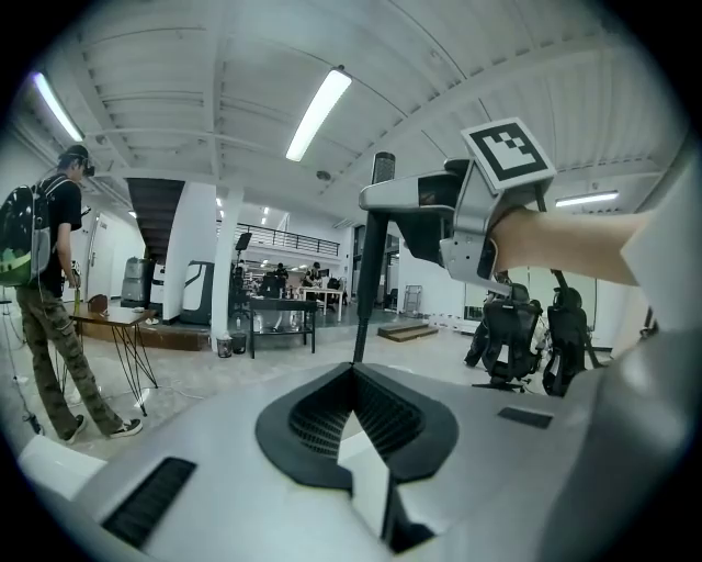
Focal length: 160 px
Q: How far from the camera would you say the point at (272, 144) is? [feet]
A: 5.6 feet
Q: Relative to the point at (221, 178), how far back does the point at (391, 307) sit? [feet]
A: 12.6 feet
Q: Tell me which of the point at (208, 322) and the point at (320, 146) sits nearer to the lens.
A: the point at (320, 146)
Q: As seen in the photo, which lies farther from the camera: the point at (216, 153) or the point at (504, 308)?
A: the point at (216, 153)
Q: distance the point at (208, 322) and the point at (504, 308)
[feet]
A: 12.6 feet
Q: Please give distance of the point at (221, 178) from the point at (272, 144). [feet]
A: 3.6 feet
